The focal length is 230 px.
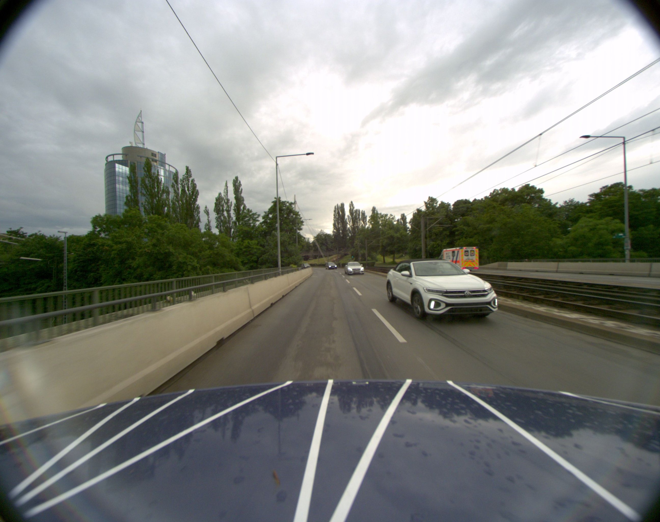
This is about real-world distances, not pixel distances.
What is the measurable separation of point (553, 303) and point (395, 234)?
57513 mm

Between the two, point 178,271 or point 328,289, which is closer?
point 328,289

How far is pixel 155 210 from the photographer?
2359 inches

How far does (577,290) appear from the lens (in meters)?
10.2

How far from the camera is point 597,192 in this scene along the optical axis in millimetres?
44211

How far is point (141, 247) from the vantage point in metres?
31.4

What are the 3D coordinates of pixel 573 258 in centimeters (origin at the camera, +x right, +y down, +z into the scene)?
(2690, -62, 2571)

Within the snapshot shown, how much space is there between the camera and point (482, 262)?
23853 millimetres

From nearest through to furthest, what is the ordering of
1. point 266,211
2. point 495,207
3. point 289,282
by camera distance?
point 289,282, point 495,207, point 266,211

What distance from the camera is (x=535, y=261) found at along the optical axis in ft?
88.4

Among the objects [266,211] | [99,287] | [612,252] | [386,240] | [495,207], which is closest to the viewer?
[612,252]

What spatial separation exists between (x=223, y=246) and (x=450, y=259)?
3072cm

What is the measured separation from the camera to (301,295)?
1157 centimetres

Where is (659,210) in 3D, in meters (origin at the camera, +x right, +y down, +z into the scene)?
(36.22, -5.81, 25.61)

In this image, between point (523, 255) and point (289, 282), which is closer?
point (289, 282)

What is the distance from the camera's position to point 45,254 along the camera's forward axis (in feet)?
101

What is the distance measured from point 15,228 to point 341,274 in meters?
101

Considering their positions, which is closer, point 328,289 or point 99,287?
point 328,289

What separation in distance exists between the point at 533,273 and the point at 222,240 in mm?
34510

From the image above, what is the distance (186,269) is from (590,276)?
36008 mm

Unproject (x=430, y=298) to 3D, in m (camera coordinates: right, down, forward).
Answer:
(2.73, 0.95, 6.38)

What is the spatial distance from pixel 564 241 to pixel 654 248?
8.56 metres

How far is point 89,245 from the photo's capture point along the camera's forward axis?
30.7 metres
